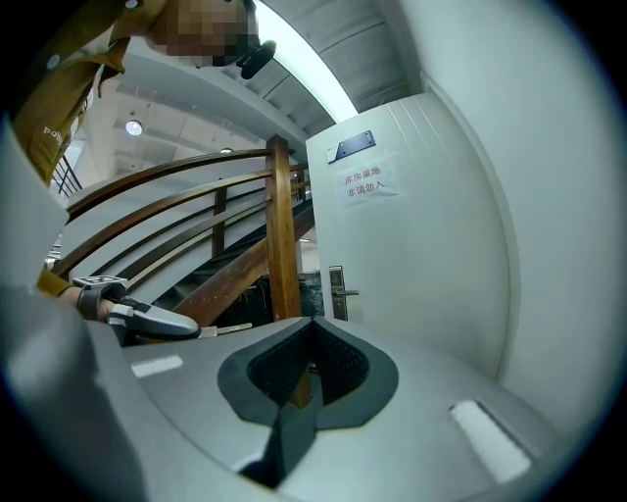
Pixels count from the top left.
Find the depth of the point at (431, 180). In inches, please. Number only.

20.2

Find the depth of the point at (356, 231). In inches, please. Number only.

27.9

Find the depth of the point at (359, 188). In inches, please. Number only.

27.8

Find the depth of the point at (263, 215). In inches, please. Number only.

102.7

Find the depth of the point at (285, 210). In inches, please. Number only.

43.7

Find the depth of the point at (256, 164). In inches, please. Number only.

99.7

